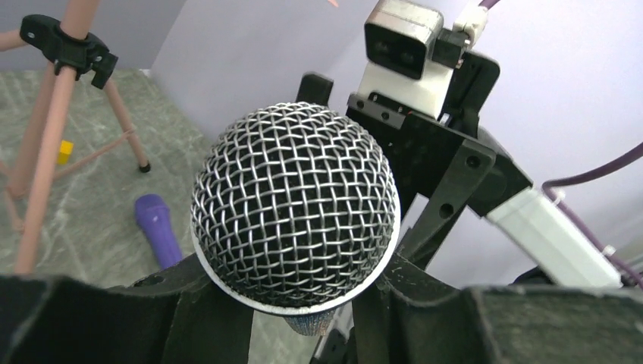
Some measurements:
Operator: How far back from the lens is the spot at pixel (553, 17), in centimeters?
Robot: ~54.6 cm
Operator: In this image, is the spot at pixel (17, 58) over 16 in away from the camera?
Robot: yes
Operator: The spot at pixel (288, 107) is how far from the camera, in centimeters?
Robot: ~8.9 cm
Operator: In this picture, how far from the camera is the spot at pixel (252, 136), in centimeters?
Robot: ~8.4 cm
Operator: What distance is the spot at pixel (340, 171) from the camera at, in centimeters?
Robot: ~8.1 cm
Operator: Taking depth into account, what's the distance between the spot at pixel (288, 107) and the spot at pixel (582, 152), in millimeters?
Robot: ~711 mm
